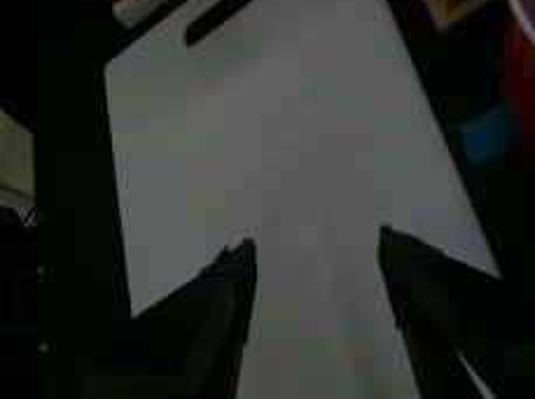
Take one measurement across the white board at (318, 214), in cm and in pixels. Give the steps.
Real size: about 27.2 cm
Edges: (131, 293), (453, 159)
Size in the image = sqrt((453 - 131)^2 + (293 - 159)^2) = 349 px
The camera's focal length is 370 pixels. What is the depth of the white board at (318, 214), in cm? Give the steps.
Distance = focal length * real size / size in the image = 370 * 27.2 / 349 = 28.8 cm
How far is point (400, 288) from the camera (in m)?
0.125
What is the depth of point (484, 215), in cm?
23.6
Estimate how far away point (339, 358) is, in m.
0.243
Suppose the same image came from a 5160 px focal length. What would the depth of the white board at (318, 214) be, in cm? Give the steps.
Distance = focal length * real size / size in the image = 5160 * 27.2 / 349 = 402.2 cm
